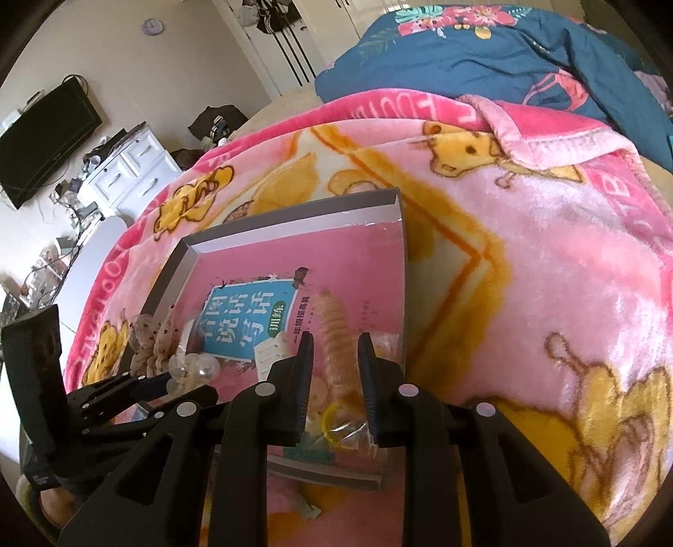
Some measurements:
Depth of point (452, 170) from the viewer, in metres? Approximately 0.255 m
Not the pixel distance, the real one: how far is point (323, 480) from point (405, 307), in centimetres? Approximately 11.4 cm
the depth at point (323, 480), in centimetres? Approximately 10.5 cm
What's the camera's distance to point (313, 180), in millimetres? Approximately 351 mm
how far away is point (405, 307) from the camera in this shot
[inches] Approximately 6.1 in
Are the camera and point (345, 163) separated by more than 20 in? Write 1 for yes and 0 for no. 0
